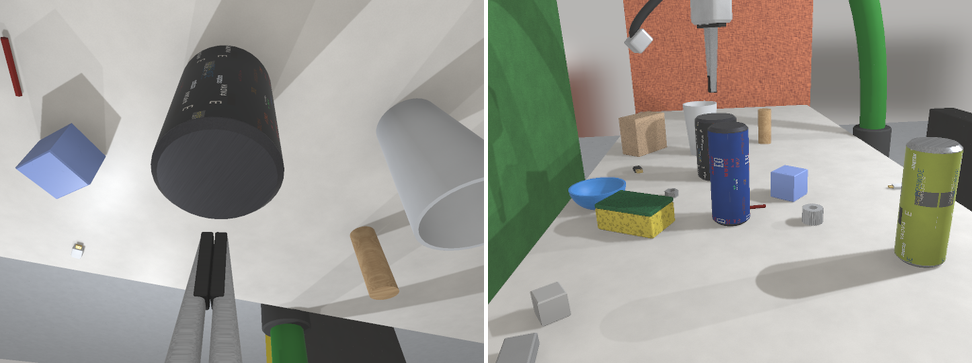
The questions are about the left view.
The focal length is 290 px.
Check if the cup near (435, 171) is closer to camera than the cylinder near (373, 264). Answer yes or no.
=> yes
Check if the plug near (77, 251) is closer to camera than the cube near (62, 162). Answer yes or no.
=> no
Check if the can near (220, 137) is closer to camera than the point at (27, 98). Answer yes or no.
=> yes
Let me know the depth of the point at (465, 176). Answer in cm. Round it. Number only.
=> 17
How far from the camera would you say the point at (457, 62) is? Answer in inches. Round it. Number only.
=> 9
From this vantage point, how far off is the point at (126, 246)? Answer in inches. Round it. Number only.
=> 15
